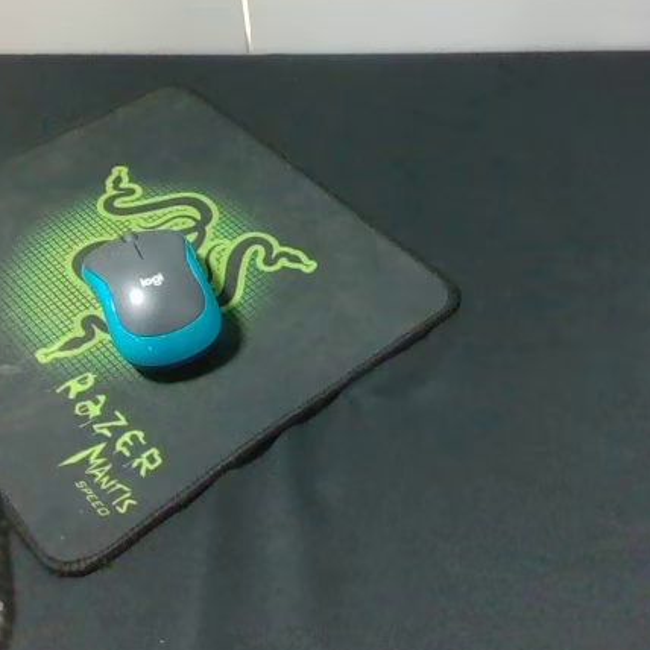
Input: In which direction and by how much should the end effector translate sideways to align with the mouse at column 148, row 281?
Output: For the fingers to line up with the mouse at column 148, row 281, the hand should shift 8.2 centimetres left.
